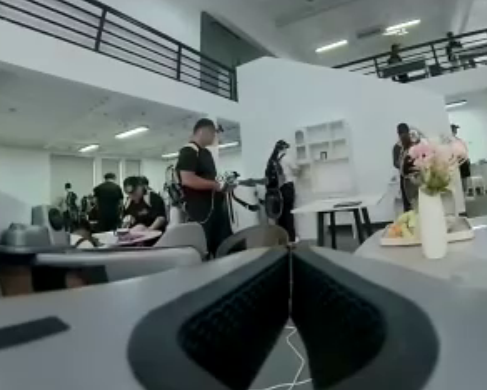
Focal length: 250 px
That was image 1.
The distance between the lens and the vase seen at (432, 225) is 0.55 meters.
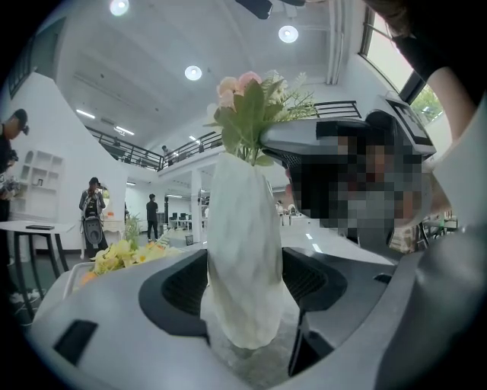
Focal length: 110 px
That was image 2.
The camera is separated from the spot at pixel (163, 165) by 4.58 meters.
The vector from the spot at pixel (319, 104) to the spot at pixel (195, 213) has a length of 4.63 meters.
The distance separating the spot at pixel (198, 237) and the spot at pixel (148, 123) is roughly 6.07 meters.
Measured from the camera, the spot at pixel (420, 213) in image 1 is 0.58 meters away.
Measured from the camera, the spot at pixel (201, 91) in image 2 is 3.55 meters away.
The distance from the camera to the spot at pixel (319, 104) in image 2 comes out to 2.34 meters.
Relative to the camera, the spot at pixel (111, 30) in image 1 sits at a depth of 3.21 meters.
